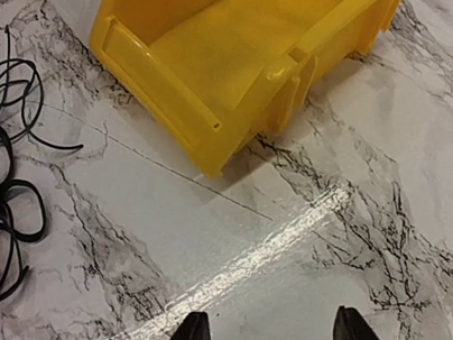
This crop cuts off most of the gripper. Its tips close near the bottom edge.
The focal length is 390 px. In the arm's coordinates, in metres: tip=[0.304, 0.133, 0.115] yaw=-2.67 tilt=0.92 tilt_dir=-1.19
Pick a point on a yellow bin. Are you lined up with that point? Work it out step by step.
Yellow bin: pixel (230, 9)
Going straight down, the gripper lands at: (251, 321)
Gap right in the image: about -0.016 m
Gap up in the image: about 0.208 m
Image right, in the arm's axes = (cos(yaw), sin(yaw)) = (cos(-2.67), sin(-2.67)) = (-0.891, -0.454)
Image up, in the arm's axes = (-sin(yaw), cos(yaw)) = (0.454, -0.891)
Move = gap right * image right + gap up * image up = -0.016 * (-0.891, -0.454) + 0.208 * (0.454, -0.891) = (0.109, -0.178) m
Goal = tip + move = (0.304, 0.133) + (0.109, -0.178) = (0.413, -0.045) m
Length of the move = sqrt(0.109^2 + (-0.178)^2) = 0.209 m
Lined up (within 0.02 m)? 0.209 >= 0.02, so no
